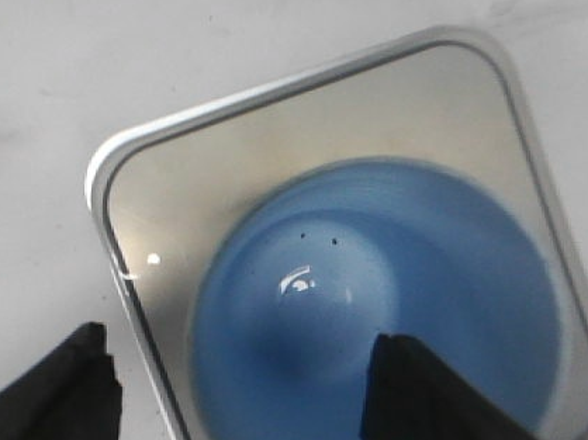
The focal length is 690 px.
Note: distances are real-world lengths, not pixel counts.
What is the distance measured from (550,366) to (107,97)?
0.169 metres

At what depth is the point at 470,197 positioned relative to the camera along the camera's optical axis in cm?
15.4

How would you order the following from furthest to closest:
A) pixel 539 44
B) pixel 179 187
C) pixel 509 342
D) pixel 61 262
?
pixel 539 44, pixel 61 262, pixel 179 187, pixel 509 342

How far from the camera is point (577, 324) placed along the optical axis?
8.97 inches

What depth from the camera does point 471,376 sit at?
162 millimetres

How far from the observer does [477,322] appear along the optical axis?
162 mm

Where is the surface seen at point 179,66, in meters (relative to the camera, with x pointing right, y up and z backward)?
(-0.041, 0.054, -0.242)

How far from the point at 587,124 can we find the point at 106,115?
0.177 metres

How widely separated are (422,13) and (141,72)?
104 millimetres

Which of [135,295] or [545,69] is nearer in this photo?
[135,295]

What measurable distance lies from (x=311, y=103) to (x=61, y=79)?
0.302ft

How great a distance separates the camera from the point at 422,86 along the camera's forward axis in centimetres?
21.8

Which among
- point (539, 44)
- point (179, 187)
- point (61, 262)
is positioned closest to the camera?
point (179, 187)

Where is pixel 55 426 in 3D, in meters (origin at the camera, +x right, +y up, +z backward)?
(-0.031, -0.027, -0.089)

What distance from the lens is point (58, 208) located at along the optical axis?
23.9 centimetres

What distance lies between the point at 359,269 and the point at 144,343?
0.229 ft

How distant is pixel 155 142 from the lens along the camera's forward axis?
0.680ft

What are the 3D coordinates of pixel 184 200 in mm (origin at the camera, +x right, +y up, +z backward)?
(-33, 6, -209)

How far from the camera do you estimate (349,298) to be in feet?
0.695

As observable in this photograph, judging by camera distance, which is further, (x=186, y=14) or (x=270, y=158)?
(x=186, y=14)

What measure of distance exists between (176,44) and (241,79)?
0.085ft

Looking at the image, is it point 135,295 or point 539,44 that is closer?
point 135,295

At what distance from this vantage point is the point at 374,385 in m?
0.125
